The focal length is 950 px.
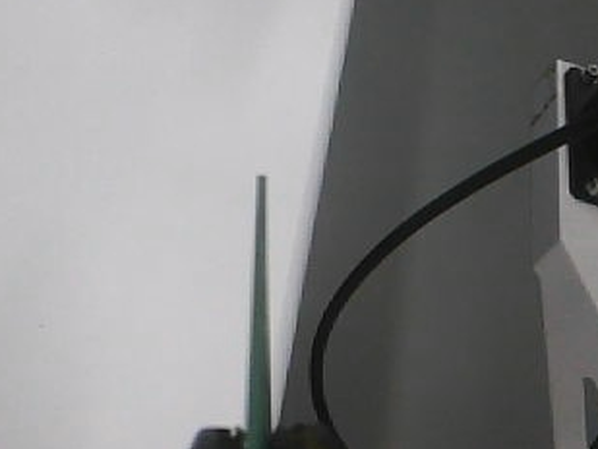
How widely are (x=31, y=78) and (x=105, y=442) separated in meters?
0.145

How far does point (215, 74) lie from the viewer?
1.271 ft

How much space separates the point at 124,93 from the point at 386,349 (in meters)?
0.833

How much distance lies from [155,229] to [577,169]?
201mm

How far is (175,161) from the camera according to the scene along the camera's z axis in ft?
1.160

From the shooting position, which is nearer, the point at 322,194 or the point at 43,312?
the point at 43,312

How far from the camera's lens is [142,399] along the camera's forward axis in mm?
293

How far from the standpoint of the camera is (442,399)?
1.123 meters

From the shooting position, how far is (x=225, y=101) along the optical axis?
14.96 inches

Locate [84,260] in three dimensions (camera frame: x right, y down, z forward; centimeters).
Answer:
(-7.2, 1.2, 31.5)

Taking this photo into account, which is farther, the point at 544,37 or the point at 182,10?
the point at 544,37

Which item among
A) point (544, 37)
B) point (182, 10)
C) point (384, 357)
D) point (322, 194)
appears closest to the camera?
point (322, 194)

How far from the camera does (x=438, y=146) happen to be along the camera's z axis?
147.4 centimetres

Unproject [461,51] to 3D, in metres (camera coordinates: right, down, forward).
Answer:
(0.271, -0.289, 1.624)

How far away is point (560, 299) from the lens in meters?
0.417

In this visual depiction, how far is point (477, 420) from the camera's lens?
1122 mm

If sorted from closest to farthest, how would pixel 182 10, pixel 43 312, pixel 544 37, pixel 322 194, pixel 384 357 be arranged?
pixel 43 312 < pixel 322 194 < pixel 182 10 < pixel 384 357 < pixel 544 37

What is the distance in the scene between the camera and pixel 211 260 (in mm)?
334

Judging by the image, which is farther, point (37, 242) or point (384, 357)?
point (384, 357)

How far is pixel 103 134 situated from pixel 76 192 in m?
0.030

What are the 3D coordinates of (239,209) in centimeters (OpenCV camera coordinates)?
(-2.2, -0.5, 35.1)

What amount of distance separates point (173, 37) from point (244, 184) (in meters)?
0.075

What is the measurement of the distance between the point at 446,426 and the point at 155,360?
85.4cm
